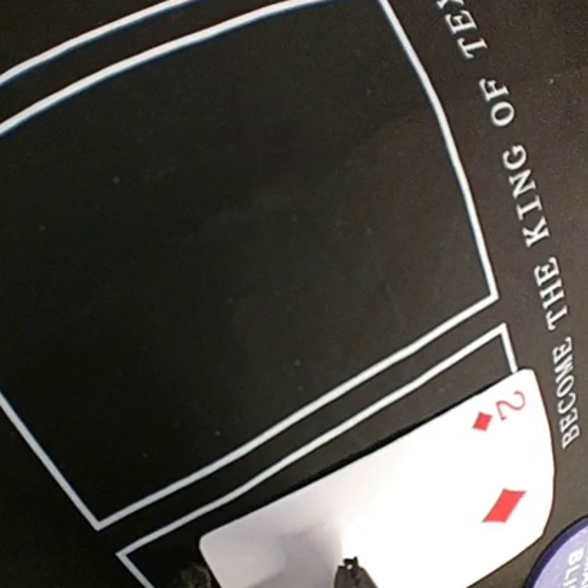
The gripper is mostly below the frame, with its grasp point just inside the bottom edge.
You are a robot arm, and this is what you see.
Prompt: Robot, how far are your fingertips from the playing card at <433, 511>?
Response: 1.6 inches

